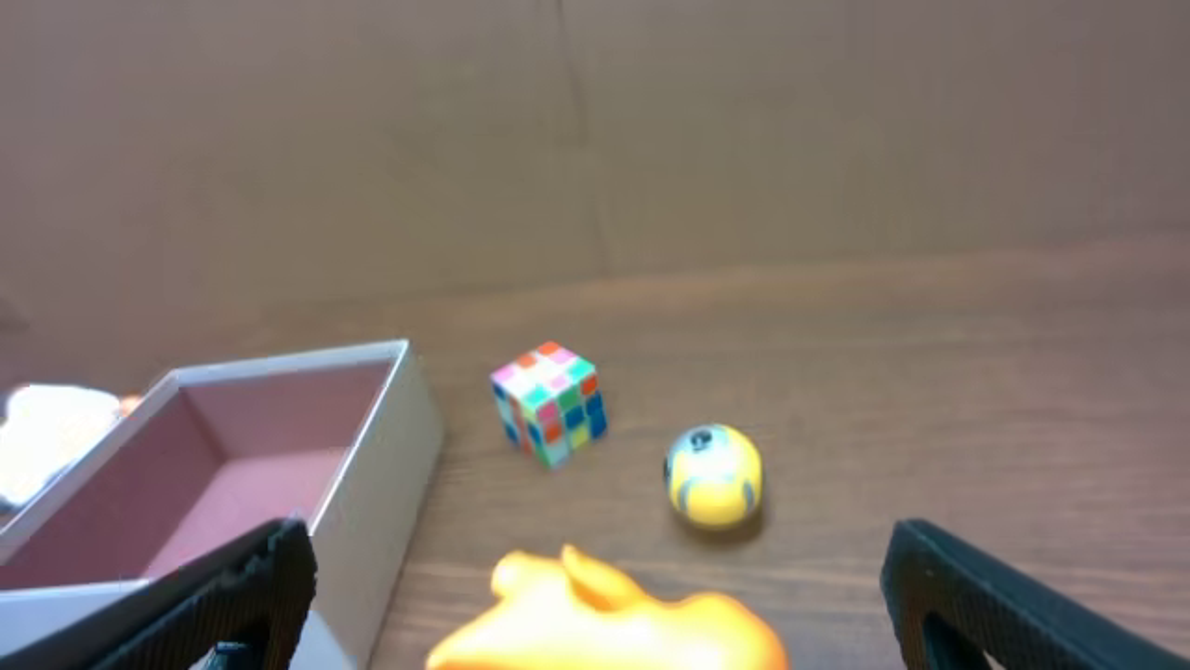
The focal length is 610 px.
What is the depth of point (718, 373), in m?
0.49
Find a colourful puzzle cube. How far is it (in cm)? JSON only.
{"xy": [547, 384], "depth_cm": 42.0}
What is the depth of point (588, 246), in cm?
65.5
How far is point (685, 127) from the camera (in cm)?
57.6
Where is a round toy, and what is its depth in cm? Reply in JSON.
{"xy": [713, 462], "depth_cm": 33.3}
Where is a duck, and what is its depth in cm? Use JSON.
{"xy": [571, 620], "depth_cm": 26.0}
